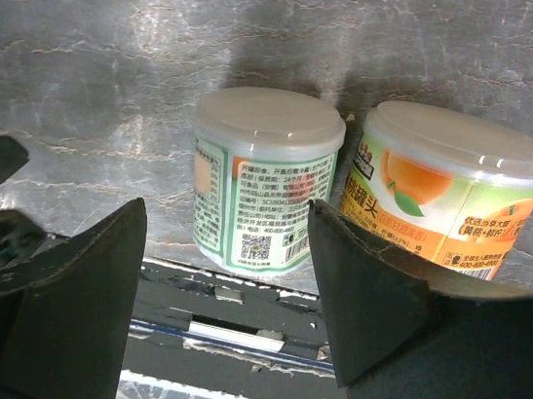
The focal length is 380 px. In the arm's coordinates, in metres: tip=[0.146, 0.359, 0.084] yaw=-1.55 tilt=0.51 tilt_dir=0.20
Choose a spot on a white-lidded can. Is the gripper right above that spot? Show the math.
White-lidded can: at (268, 142)
Where the gripper would land: (228, 202)
Gap right in the picture ≈ 0.015 m
Gap up in the picture ≈ 0.027 m
Picture right, in the arm's axes = (cos(yaw), sin(yaw)) = (cos(-1.55), sin(-1.55)) = (0.021, -1.000)
Picture up, in the arm's axes = (-sin(yaw), cos(yaw)) = (1.000, 0.021)
Move = gap right × picture right + gap up × picture up = 0.015 × (0.021, -1.000) + 0.027 × (1.000, 0.021) = (0.027, -0.014) m
New position = tip + move = (0.146, 0.359) + (0.027, -0.014) = (0.173, 0.345) m
Length of the move = √(0.027² + (-0.014)²) = 0.030 m
Lined up (within 0.02 m)? 0.030 ≥ 0.02, so no
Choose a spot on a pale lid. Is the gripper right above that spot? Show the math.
Pale lid: at (268, 116)
Where the gripper would land: (228, 202)
Gap right in the picture ≈ 0.015 m
Gap up in the picture ≈ 0.033 m
Picture right, in the arm's axes = (cos(yaw), sin(yaw)) = (cos(-1.55), sin(-1.55)) = (0.021, -1.000)
Picture up, in the arm's axes = (-sin(yaw), cos(yaw)) = (1.000, 0.021)
Move = gap right × picture right + gap up × picture up = 0.015 × (0.021, -1.000) + 0.033 × (1.000, 0.021) = (0.033, -0.014) m
New position = tip + move = (0.146, 0.359) + (0.033, -0.014) = (0.179, 0.345) m
Length of the move = √(0.033² + (-0.014)²) = 0.036 m
Lined up (within 0.02 m)? 0.036 ≥ 0.02, so no
